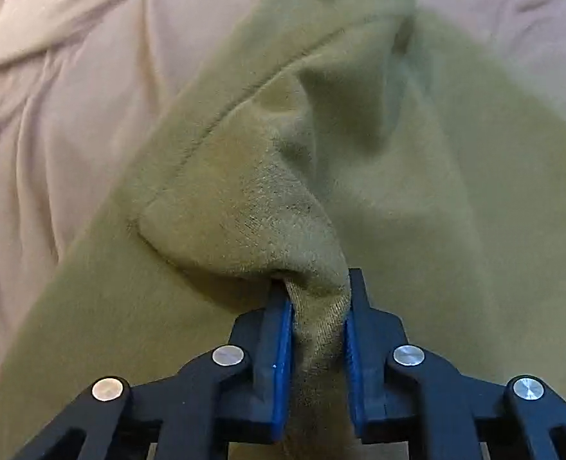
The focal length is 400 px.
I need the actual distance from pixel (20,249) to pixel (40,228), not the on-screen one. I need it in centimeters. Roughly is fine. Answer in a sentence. The distance of pixel (20,249) from pixel (40,228) is about 2 cm.
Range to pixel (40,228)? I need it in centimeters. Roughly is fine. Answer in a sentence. From where the picture was taken, pixel (40,228) is about 24 cm away.
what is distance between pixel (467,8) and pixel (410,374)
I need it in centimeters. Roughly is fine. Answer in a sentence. As the crow flies, pixel (467,8) to pixel (410,374) is 28 cm.
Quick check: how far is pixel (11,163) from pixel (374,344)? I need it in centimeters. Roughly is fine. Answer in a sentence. The real-world distance between pixel (11,163) and pixel (374,344) is approximately 29 cm.
